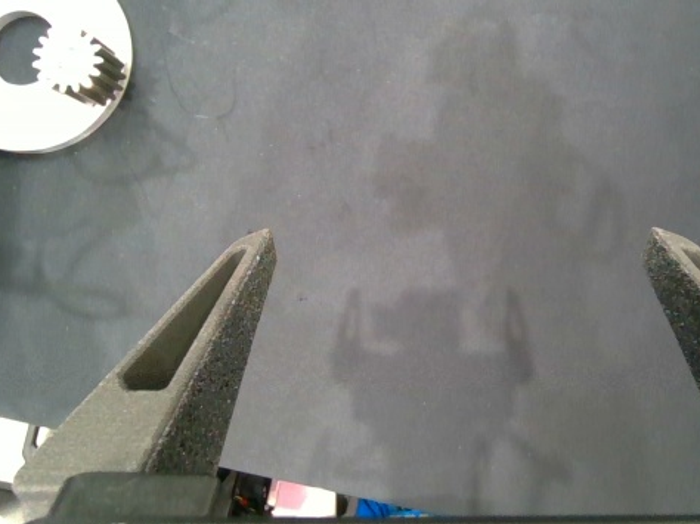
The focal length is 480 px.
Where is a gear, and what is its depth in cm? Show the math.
Location: (79, 67)
Edges: (65, 93), (93, 37)
Size in the image = sqrt((93 - 65)**2 + (93 - 37)**2) = 63 px
Actual size ~ 3.8 cm
Depth = focal length * actual size / size in the image = 480 * 3.8 / 63 = 29.0 cm
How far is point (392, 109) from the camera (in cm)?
32.8
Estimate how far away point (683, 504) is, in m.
0.32
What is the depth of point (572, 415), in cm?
32.3
